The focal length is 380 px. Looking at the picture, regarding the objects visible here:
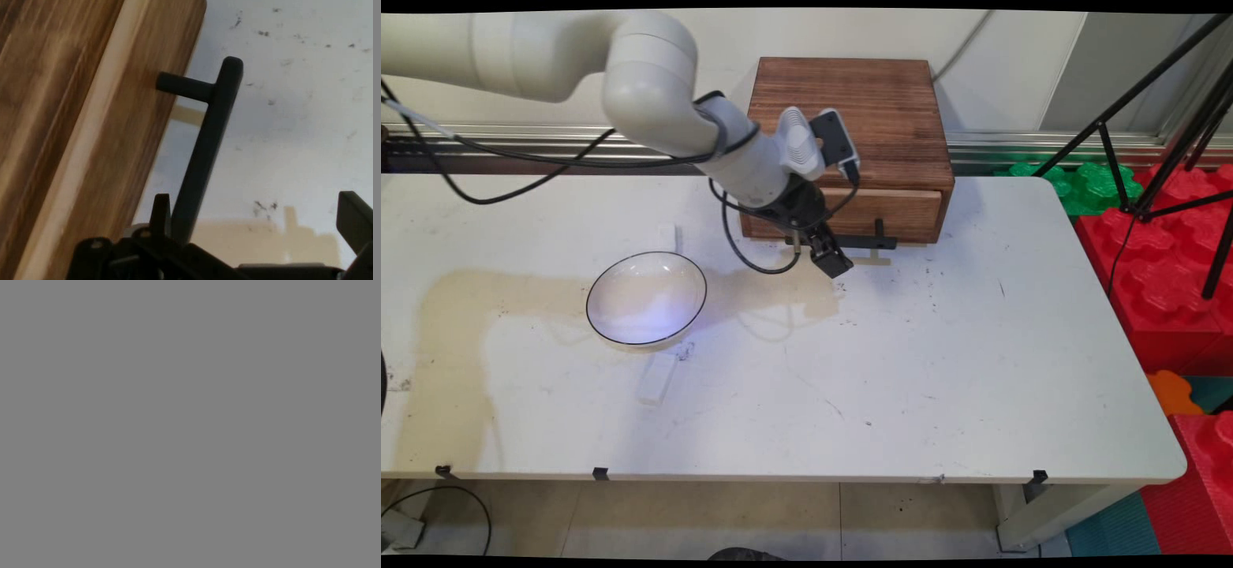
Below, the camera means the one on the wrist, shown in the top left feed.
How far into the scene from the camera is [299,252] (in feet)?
0.922

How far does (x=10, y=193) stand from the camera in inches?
7.42

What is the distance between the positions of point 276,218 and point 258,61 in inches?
5.28

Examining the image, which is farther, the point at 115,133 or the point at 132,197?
the point at 132,197

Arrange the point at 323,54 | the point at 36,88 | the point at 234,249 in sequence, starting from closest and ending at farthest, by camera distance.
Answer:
the point at 36,88 < the point at 234,249 < the point at 323,54

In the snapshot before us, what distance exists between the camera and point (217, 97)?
0.252 metres

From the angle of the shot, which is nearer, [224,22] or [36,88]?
[36,88]

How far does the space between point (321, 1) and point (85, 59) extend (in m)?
0.228

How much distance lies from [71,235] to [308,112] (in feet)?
0.671

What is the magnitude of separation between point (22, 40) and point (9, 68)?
0.057 feet

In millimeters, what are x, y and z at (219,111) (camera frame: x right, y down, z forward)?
(22, -19, 250)

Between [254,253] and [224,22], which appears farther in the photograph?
[224,22]

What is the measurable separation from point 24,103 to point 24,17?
0.173ft

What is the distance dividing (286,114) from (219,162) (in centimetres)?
6.7

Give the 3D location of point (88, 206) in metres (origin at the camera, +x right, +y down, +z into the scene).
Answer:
(-0.057, 0.038, 0.218)

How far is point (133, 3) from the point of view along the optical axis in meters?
0.221

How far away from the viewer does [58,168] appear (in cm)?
20.1

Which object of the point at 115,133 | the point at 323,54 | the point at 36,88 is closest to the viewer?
the point at 36,88

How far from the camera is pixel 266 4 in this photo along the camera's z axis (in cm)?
34.3

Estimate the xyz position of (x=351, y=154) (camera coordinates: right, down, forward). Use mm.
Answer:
(126, 11, 293)

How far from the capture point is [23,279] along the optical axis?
0.623 ft

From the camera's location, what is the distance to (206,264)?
10.4cm

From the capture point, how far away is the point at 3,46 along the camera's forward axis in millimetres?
211
